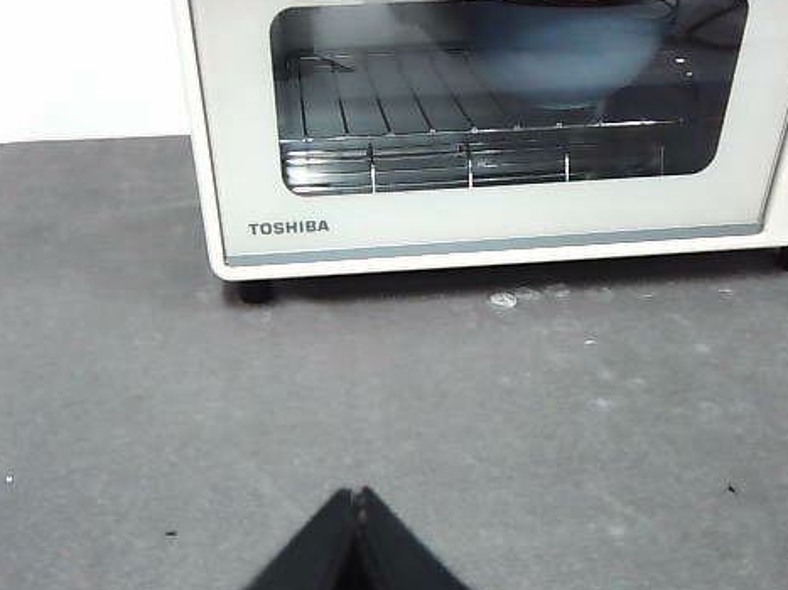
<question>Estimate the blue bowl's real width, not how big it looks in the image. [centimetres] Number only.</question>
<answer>4.8</answer>
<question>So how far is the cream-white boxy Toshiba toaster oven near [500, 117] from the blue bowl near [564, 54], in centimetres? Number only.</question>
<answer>3.9</answer>
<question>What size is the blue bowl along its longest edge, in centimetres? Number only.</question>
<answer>8.2</answer>
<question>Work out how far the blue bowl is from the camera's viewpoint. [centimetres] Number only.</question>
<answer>36.1</answer>
